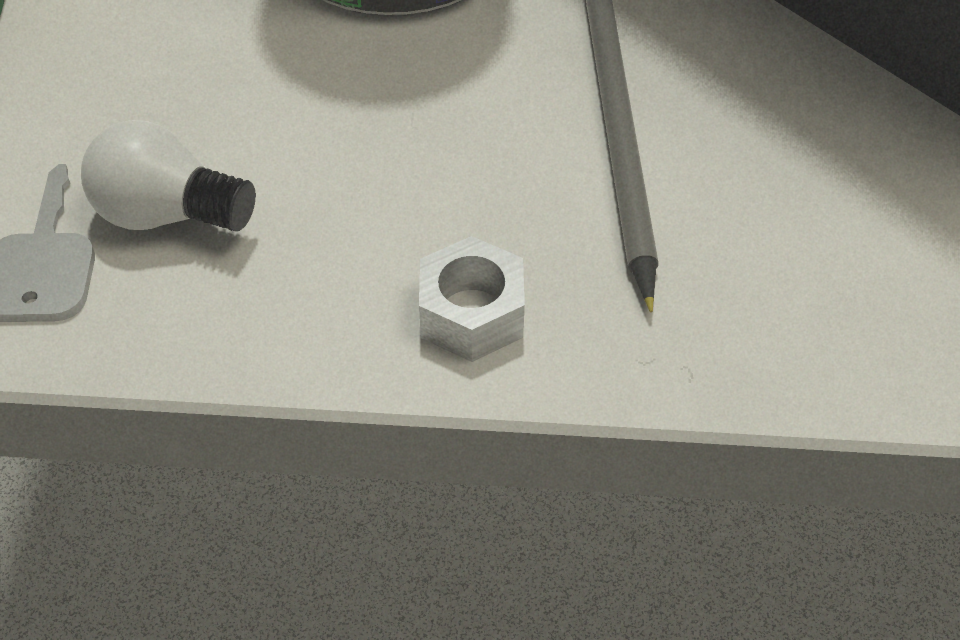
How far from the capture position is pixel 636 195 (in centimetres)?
34.6

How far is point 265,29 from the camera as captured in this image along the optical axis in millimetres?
398

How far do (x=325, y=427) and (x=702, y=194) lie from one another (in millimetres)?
122

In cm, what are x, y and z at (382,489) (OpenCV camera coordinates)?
(-9.1, 15.8, 121.8)

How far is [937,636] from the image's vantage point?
1129 millimetres

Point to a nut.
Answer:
[471, 274]

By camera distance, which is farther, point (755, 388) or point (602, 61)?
point (602, 61)

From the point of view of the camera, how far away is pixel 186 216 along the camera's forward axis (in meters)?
0.34

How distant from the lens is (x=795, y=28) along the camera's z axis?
0.40 metres

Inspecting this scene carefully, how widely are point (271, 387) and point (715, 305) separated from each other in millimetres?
114

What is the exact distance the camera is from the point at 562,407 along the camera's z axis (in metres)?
0.32

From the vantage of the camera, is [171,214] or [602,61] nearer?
[171,214]

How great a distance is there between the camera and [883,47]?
383 millimetres

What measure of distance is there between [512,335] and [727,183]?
8.1 cm

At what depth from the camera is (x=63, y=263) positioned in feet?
1.11

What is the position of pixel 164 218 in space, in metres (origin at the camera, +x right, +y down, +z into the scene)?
(-0.081, -0.026, 0.336)

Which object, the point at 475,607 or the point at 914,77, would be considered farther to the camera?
the point at 475,607

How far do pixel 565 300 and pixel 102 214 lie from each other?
121 mm

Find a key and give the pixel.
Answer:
(45, 264)
